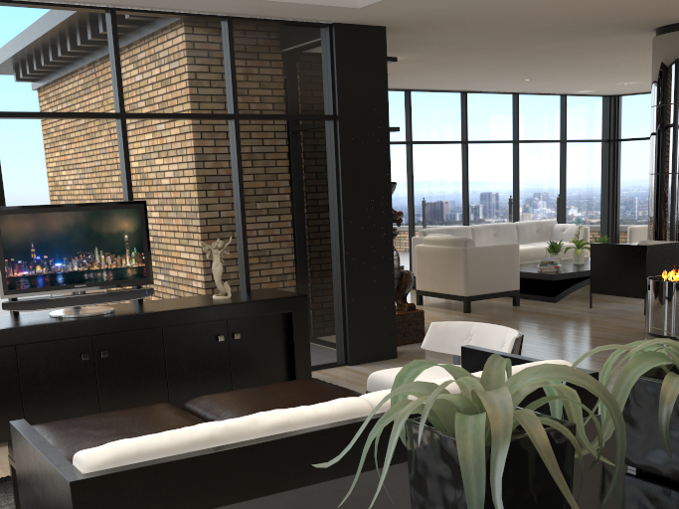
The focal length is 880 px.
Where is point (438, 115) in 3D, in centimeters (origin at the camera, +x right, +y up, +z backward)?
(141, 194, -1273)

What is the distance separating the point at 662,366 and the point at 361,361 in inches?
244

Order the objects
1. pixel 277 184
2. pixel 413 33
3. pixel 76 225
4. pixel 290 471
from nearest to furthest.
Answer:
1. pixel 290 471
2. pixel 76 225
3. pixel 277 184
4. pixel 413 33

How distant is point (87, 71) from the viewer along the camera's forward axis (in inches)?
248

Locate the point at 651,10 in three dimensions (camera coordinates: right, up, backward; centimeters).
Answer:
(244, 189, -705)

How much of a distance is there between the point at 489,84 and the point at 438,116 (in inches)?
35.3

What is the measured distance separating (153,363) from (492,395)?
16.7ft

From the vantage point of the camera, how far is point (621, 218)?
572 inches

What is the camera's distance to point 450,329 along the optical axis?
522cm

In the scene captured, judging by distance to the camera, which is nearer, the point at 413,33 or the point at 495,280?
the point at 413,33

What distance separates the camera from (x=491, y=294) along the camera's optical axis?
401 inches

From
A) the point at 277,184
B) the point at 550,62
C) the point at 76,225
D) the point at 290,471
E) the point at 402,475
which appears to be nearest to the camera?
the point at 402,475

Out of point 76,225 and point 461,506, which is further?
point 76,225

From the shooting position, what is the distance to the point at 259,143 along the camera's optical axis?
274 inches

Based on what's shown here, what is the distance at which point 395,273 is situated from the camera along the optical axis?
27.0 ft

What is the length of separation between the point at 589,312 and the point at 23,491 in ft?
25.3

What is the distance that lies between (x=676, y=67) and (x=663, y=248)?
92.3 inches

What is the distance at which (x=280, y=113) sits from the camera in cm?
704

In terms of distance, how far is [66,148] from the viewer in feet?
20.4

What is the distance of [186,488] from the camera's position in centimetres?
251

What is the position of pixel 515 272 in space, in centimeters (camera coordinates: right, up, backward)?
(208, -22, -1034)

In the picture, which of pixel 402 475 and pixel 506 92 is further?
pixel 506 92

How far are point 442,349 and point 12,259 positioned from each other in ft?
8.95
